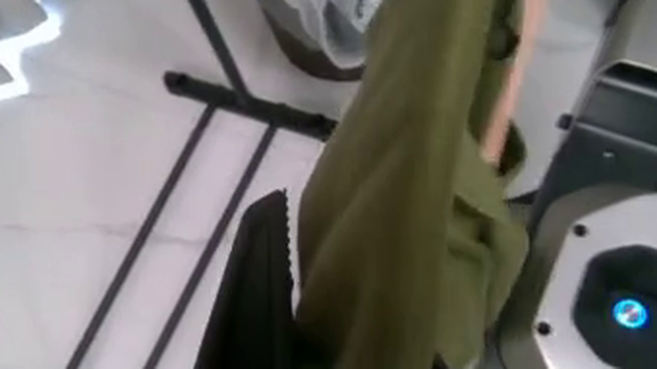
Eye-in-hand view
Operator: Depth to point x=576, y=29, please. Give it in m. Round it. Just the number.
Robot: 1.22
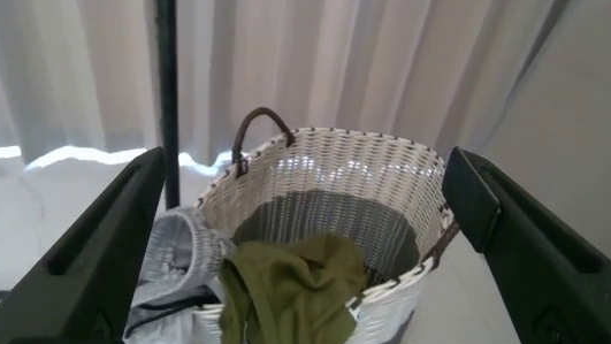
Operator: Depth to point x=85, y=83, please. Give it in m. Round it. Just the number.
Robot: 1.12
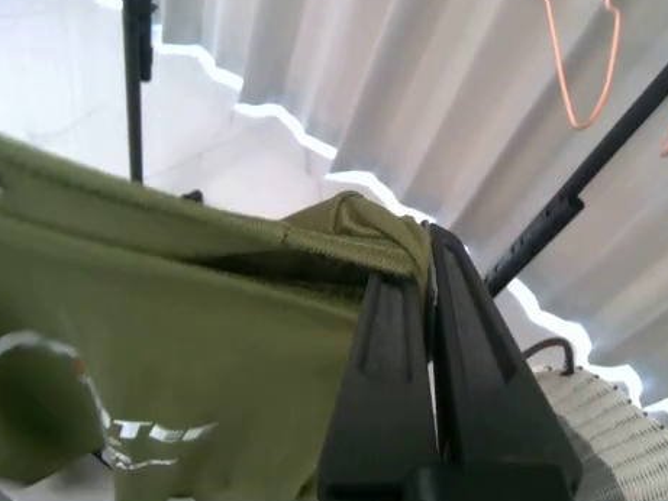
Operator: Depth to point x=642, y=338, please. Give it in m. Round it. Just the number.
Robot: 1.25
